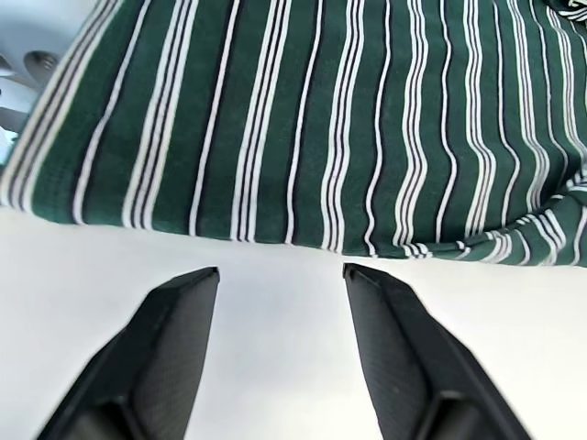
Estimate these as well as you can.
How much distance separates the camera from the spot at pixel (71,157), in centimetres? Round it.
11
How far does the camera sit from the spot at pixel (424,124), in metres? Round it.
0.17
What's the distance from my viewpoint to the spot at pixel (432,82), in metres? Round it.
0.17
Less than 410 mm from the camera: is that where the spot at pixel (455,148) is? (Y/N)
Y
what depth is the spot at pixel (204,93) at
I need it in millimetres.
133
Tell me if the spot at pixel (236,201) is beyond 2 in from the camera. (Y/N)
Y
